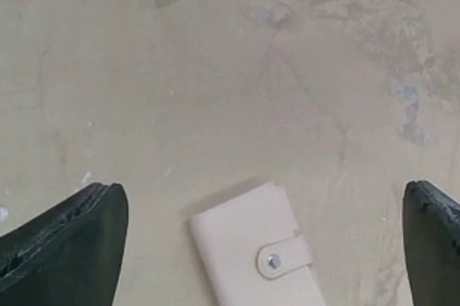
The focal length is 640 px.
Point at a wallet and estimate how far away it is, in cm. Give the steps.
Pixel: (253, 250)
Endpoints: (214, 290), (311, 254)
Size in the image = sqrt((311 - 214)^2 + (290 - 254)^2) = 103 px
Actual size: about 7.5 cm
Depth = focal length * actual size / size in the image = 640 * 7.5 / 103 = 46.6 cm
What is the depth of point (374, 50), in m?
0.582
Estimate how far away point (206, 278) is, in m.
0.439
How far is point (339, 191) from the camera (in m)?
0.517
